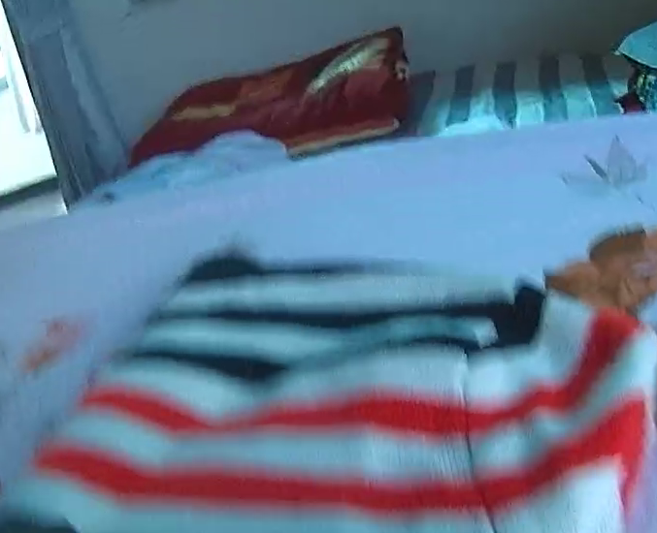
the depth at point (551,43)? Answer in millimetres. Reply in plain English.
Relative to the camera, point (551,43) sits at a depth of 1720 millimetres.

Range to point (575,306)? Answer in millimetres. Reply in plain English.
The range from the camera to point (575,306) is 260 millimetres.

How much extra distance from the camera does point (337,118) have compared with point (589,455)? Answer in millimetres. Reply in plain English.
The range offset of point (337,118) beyond point (589,455) is 1265 millimetres.

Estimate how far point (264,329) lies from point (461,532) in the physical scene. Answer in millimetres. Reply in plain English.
Taking depth into account, point (461,532) and point (264,329) are 145 millimetres apart.

